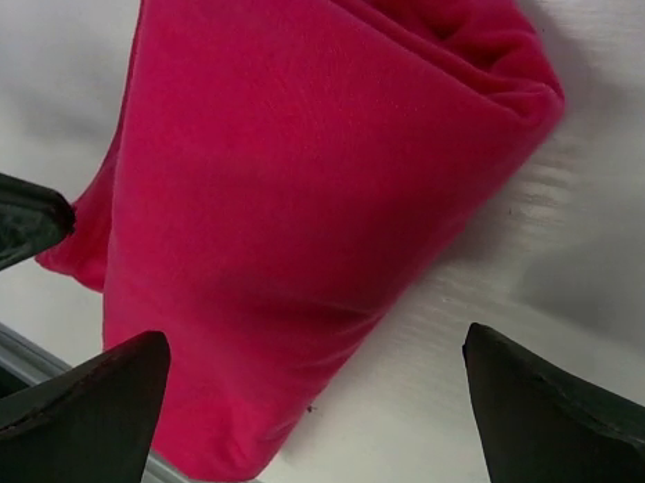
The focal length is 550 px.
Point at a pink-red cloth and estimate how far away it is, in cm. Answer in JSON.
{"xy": [337, 92], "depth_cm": 11.5}
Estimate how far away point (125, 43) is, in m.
0.22
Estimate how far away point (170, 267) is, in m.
0.17
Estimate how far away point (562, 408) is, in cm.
8.8
